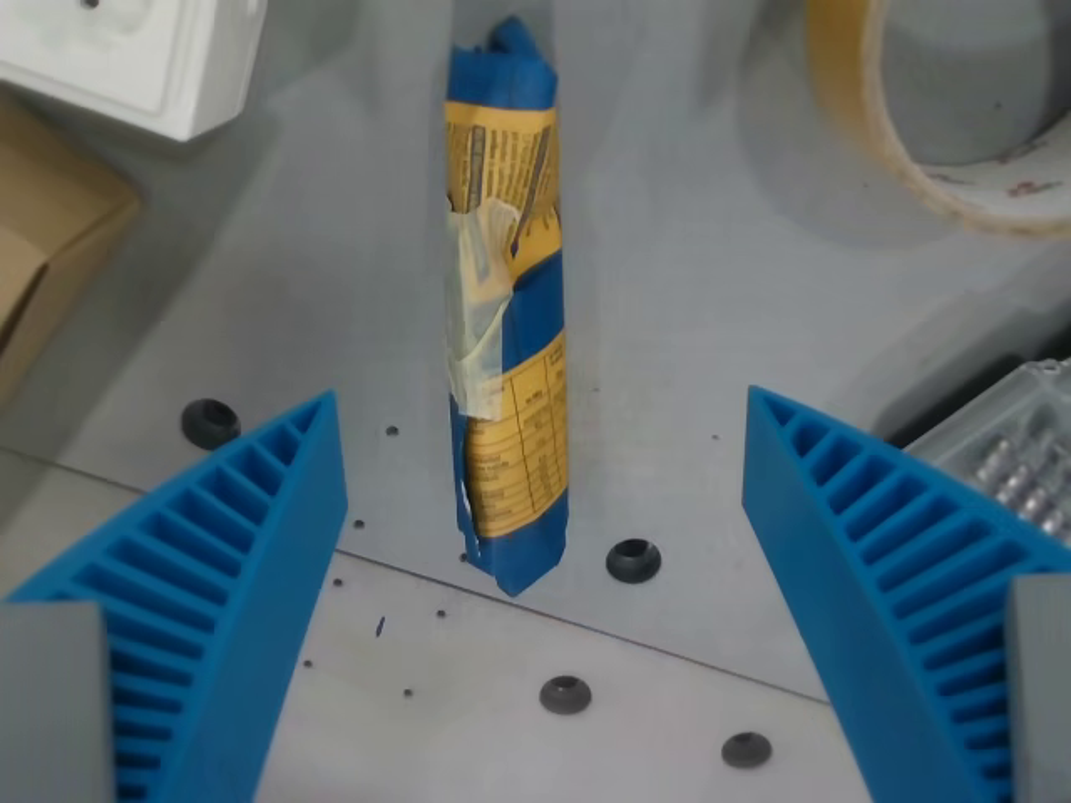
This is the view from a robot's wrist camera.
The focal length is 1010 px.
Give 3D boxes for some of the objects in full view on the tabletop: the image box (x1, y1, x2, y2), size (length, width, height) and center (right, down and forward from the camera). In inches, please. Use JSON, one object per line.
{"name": "blue yellow wrapped package", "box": [445, 18, 569, 596], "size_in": [5.9, 1.2, 1.5], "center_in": [-0.3, -0.8, 10.9]}

